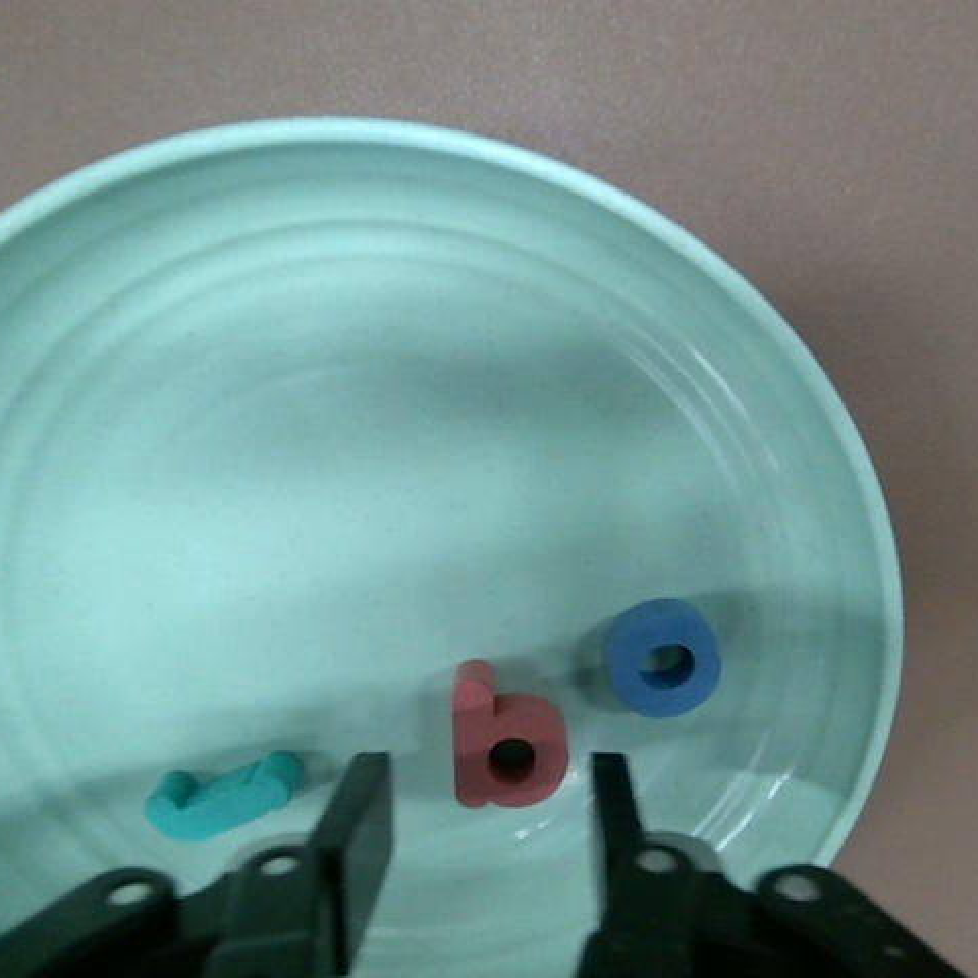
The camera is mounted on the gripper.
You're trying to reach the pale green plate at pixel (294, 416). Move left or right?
Left
